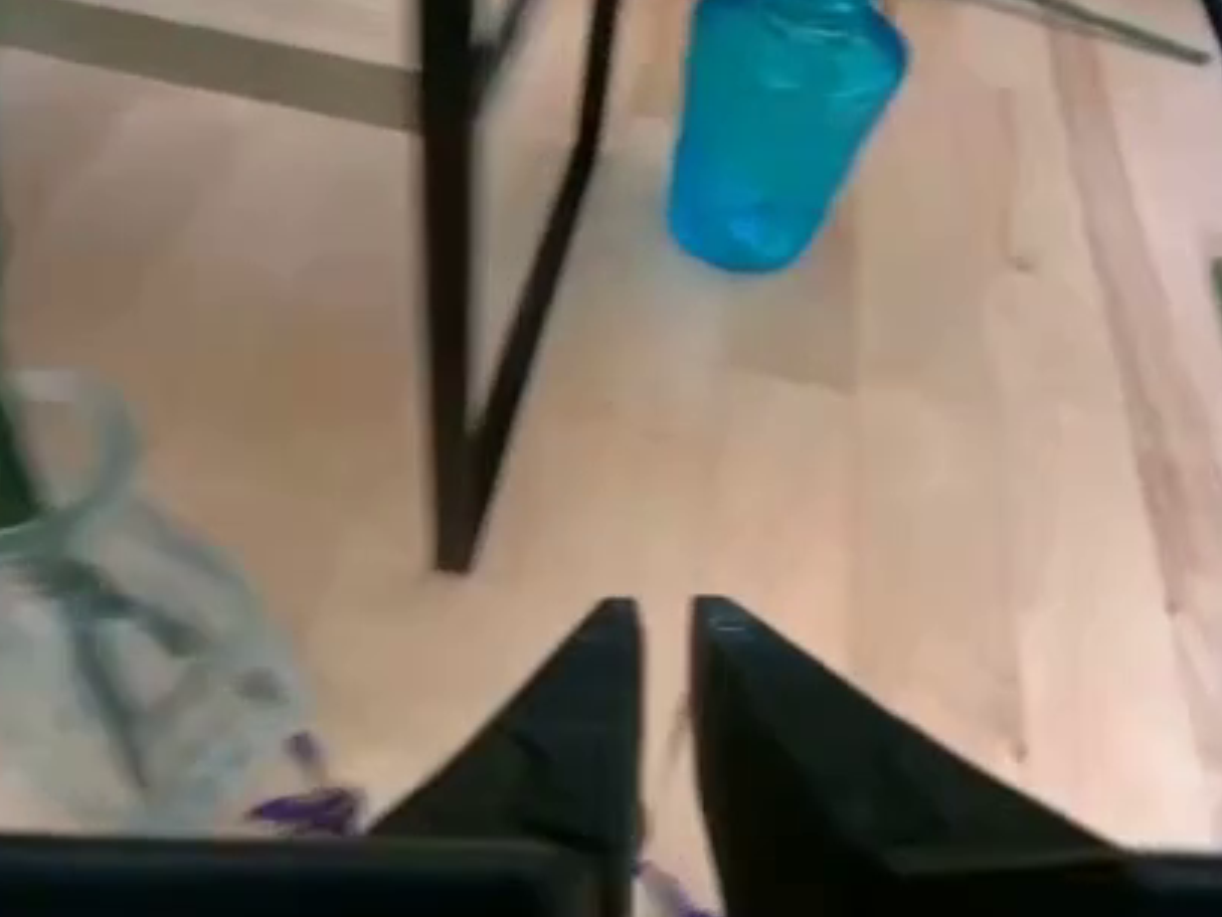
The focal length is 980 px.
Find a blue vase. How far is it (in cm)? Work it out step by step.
Pixel: (798, 55)
Opposite edges: (688, 56), (856, 151)
Span in the image = sqrt((856 - 688)^2 + (151 - 56)^2) = 193 px
Physical span ≈ 6.2 cm
Depth = focal length * physical span / span in the image = 980 * 6.2 / 193 = 31.5 cm
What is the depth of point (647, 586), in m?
0.28
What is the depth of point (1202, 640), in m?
0.28
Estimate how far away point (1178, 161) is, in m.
0.43
